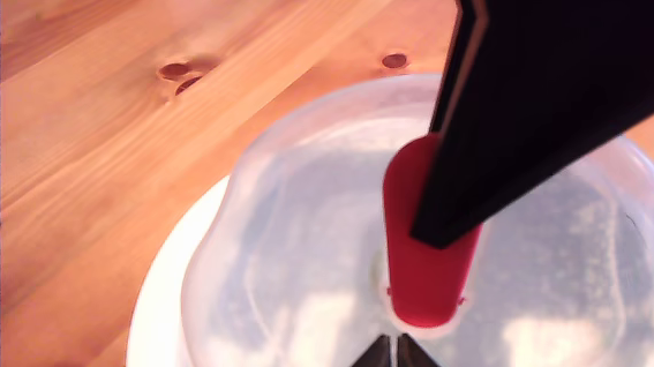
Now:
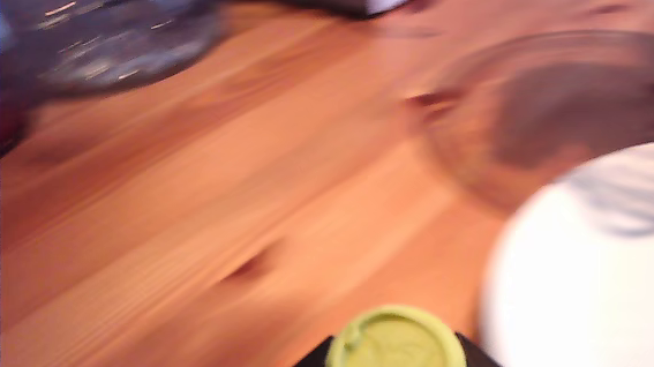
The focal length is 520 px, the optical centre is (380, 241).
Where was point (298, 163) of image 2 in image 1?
[43, 138]
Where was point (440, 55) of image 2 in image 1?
[209, 17]
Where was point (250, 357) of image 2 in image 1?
out of view
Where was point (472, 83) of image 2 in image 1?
[231, 50]
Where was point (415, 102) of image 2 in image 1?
[172, 69]
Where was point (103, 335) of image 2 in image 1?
out of view
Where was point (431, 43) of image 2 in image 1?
[205, 1]
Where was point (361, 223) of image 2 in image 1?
[90, 200]
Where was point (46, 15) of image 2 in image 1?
out of view
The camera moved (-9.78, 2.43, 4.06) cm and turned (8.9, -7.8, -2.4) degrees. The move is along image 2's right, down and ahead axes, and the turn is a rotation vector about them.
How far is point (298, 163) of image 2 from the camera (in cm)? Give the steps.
Match in image 1: (43, 138)
Lens distortion: small
With the camera's turn undone = (43, 138) rotated by (-8.9, 7.8, 2.4) degrees = (144, 213)
Parallax in x = 144 - 298 = -154 px
Pixels from centre = 144 - 380 = -236 px
Depth = (focal length * move right - pixels from centre * move ahead) / parallax = (520 * (-9.78) - (-236) * 4.06) / (-154) = (-5085.6 - (-958.16)) / (-154) = -4127.44 / (-154) = 26.8 cm
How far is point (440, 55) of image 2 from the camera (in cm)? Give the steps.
Match in image 1: (209, 17)
Lens distortion: small
With the camera's turn undone = (209, 17) rotated by (-8.9, 7.8, 2.4) degrees = (298, 108)
Parallax in x = 298 - 440 = -142 px
Pixels from centre = 298 - 380 = -82 px
Depth = (focal length * move right - pixels from centre * move ahead) / parallax = (520 * (-9.78) - (-82) * 4.06) / (-142) = (-5085.6 - (-332.92)) / (-142) = -4752.68 / (-142) = 33.5 cm
